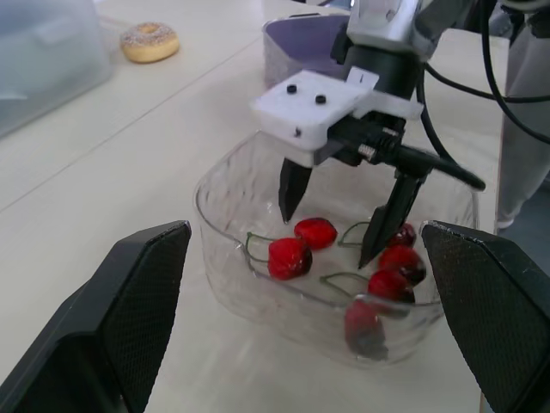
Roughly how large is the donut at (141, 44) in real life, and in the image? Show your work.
Real size ≈ 8.3 cm
Edges: (123, 51), (175, 33)
Apparent size = sqrt((175 - 123)^2 + (51 - 33)^2) = 55 px
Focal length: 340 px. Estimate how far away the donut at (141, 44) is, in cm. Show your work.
Depth = focal length * real size / apparent size = 340 * 8.3 / 55 = 51.3 cm
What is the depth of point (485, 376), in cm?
7.1
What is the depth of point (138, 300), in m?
0.066
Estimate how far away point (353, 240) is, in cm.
27.1
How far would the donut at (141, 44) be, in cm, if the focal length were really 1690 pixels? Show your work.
Depth = focal length * real size / apparent size = 1690 * 8.3 / 55 = 255.0 cm
